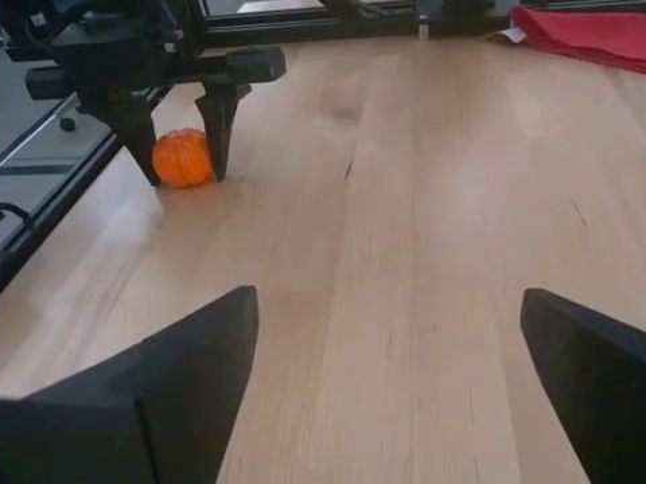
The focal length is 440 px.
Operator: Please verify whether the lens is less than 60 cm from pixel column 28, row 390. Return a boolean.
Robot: True
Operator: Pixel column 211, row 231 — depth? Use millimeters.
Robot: 328 mm
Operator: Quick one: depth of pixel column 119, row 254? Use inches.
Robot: 12.9 in
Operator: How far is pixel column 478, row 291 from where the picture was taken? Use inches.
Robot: 9.9 in
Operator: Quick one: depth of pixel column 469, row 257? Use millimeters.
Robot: 272 mm
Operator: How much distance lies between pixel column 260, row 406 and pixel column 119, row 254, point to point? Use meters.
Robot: 0.171 m
